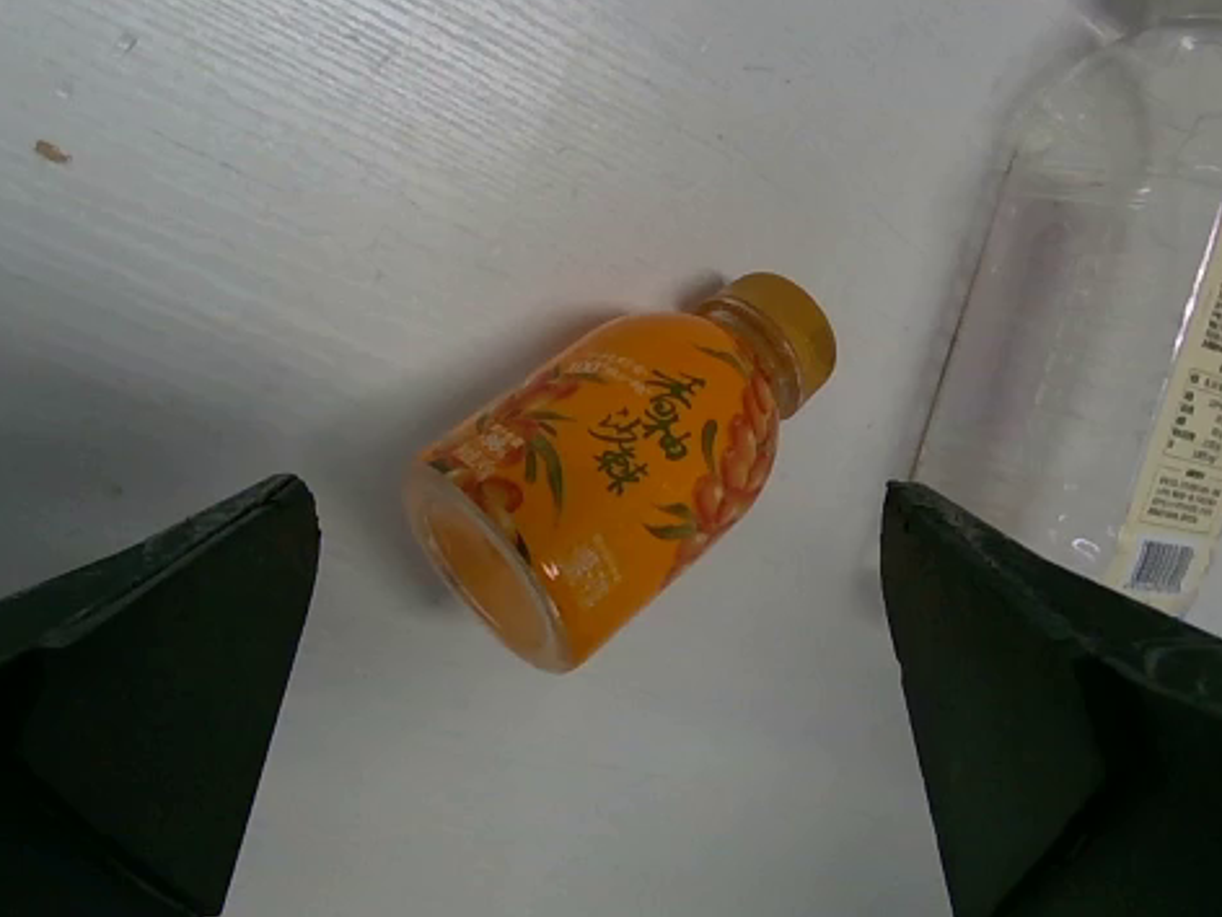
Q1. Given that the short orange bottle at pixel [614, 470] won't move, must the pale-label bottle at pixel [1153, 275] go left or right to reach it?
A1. left

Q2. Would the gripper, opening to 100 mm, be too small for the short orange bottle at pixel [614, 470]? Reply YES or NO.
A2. NO

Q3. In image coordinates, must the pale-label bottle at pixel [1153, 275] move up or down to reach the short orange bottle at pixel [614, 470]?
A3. down

